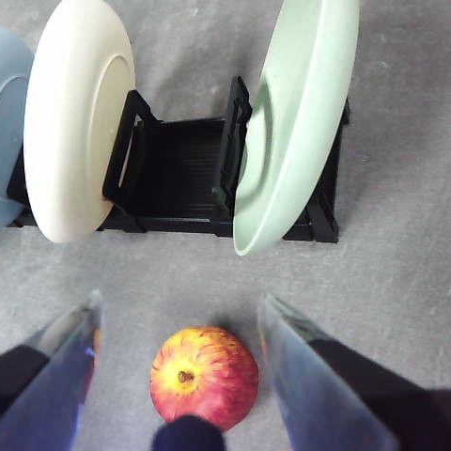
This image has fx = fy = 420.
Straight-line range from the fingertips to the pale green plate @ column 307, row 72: 12 centimetres.
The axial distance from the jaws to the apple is 10 centimetres.
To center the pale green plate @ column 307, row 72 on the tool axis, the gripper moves 6 centimetres right and 7 centimetres up.
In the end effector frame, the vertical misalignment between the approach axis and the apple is 11 centimetres down.
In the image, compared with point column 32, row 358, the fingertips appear higher.
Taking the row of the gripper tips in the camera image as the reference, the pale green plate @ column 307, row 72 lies above it.
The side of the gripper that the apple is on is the right.
